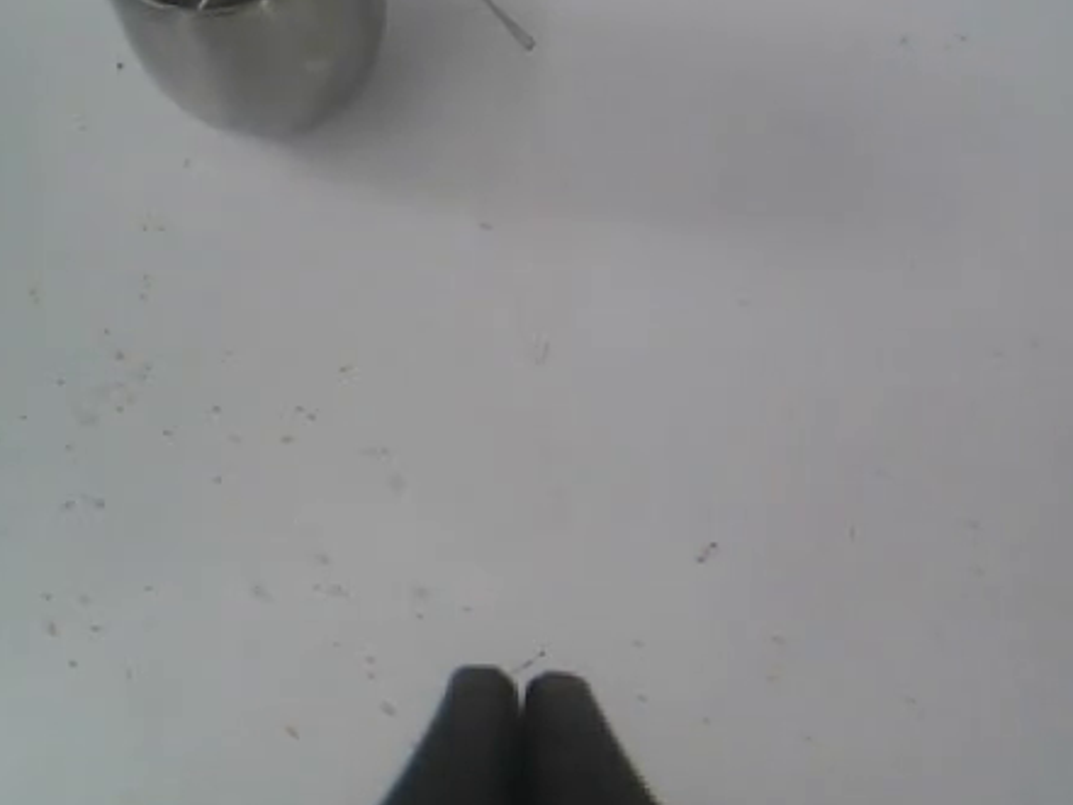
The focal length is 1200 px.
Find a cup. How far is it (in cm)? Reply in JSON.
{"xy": [239, 32], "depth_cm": 33.2}
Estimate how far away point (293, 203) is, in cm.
40.2
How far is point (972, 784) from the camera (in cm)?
34.6
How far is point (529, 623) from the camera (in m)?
0.364
